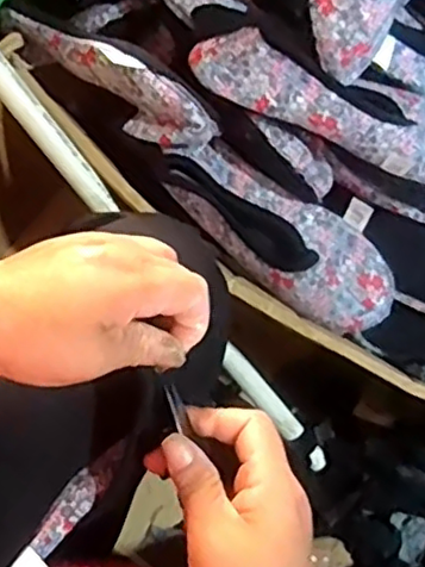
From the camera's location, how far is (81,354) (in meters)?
0.346

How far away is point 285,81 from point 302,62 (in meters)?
0.019

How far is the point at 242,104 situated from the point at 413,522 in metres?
0.478

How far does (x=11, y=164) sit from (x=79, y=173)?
156 mm

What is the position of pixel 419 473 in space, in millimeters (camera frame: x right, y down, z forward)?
(219, 203, 795)

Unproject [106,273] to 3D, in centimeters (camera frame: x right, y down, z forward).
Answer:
(-5.0, -0.4, 34.7)

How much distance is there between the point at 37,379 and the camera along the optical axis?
1.133 ft

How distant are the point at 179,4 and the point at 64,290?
36.3 centimetres

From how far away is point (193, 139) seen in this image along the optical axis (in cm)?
60.3

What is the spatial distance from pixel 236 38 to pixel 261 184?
0.451 ft

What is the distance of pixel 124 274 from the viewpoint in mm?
348

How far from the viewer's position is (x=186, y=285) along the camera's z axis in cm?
36.3

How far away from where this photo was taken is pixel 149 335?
372 mm

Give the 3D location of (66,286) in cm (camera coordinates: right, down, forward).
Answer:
(-6.8, 0.2, 34.0)

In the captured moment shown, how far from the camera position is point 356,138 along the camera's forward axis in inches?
23.33

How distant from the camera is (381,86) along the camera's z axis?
633 millimetres

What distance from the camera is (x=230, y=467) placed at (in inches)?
15.19
